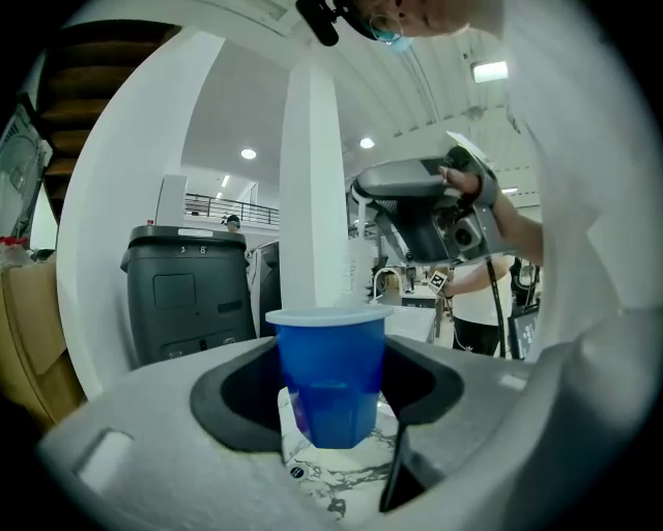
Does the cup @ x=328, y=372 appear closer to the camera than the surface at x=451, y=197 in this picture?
Yes.
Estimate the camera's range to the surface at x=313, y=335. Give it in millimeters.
62 mm.
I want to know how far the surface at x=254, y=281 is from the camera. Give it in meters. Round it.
1.11 m.
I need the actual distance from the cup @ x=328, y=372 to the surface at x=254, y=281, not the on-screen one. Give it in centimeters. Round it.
121 cm.
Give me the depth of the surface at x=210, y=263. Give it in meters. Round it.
0.54 m.
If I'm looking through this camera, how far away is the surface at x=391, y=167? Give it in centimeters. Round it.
12 cm.
